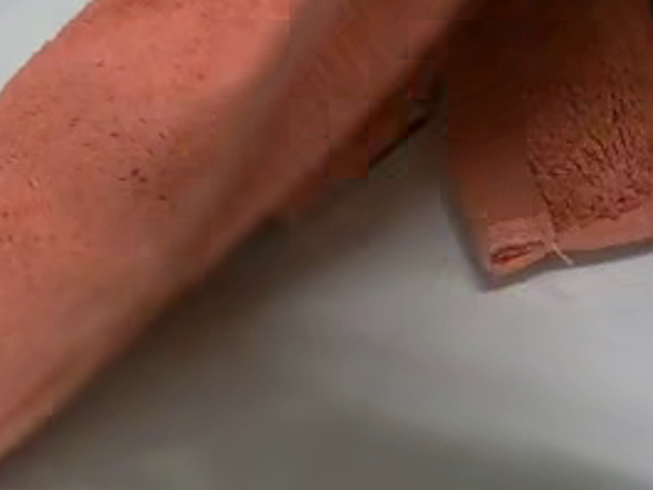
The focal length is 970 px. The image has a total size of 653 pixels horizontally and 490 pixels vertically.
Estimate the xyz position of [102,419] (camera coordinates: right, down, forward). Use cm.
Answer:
(-5.2, 4.0, 22.5)

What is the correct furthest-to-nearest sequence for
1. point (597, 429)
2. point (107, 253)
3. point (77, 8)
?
point (77, 8)
point (107, 253)
point (597, 429)

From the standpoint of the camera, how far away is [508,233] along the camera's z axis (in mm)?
207

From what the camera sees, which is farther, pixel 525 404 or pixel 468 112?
pixel 468 112

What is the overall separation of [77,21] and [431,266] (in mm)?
159

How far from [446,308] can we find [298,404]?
0.119ft

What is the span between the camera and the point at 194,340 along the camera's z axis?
0.23m

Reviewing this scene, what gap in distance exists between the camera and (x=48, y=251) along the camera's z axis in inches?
10.05

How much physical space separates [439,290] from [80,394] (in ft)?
0.29

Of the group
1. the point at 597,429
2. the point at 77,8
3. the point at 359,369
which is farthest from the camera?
the point at 77,8

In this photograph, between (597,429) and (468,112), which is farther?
(468,112)

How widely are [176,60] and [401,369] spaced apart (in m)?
0.12

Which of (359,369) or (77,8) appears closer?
(359,369)

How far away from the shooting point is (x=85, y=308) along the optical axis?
23.9 cm

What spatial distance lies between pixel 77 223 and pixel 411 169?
0.09 meters

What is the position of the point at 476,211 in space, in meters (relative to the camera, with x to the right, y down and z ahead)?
(0.032, -0.008, 0.214)

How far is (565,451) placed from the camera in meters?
0.17

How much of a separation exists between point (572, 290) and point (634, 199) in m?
0.02

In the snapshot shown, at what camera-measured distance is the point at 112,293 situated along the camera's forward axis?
237 millimetres

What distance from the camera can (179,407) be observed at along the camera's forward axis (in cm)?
21.7

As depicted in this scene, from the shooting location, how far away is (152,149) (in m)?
0.25

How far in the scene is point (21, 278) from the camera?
0.25 meters

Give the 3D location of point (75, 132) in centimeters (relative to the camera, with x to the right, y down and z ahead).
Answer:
(-7.2, -3.2, 27.1)
